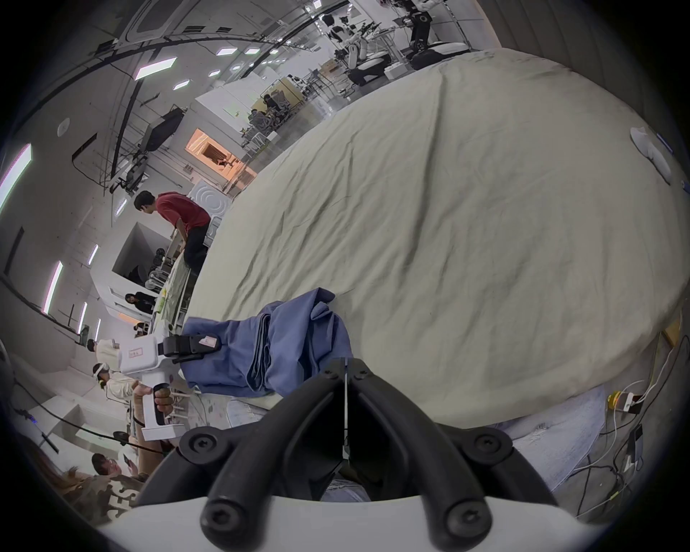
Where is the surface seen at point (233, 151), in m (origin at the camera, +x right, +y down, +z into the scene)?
(-3.831, -4.317, 5.525)

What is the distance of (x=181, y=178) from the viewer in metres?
5.233

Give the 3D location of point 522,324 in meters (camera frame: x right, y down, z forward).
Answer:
(0.172, 0.046, 0.145)

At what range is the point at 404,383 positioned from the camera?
0.193 metres

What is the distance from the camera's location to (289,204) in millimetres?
541

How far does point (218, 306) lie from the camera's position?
566mm

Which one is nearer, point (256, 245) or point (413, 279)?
point (413, 279)

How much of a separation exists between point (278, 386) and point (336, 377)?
18.8cm

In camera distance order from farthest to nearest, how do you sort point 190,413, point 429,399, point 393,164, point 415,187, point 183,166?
point 183,166
point 190,413
point 393,164
point 415,187
point 429,399

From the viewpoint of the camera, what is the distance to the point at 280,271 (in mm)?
416

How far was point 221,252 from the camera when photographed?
0.824m

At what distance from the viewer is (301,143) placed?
839 mm

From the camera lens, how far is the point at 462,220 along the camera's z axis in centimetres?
22.7

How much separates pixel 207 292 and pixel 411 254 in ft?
2.644

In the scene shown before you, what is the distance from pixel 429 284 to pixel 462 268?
42mm

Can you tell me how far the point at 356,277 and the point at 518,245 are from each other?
0.216 m

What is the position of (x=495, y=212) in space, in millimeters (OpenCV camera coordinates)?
(189, -80, 203)

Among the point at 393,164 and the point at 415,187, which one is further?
the point at 393,164

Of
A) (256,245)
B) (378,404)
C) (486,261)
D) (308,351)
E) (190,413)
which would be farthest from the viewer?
(190,413)

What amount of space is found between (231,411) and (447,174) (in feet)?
2.212

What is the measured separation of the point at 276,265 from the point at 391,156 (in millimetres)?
338

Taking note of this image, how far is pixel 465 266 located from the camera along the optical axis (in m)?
0.205

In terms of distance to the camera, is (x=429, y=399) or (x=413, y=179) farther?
(x=413, y=179)
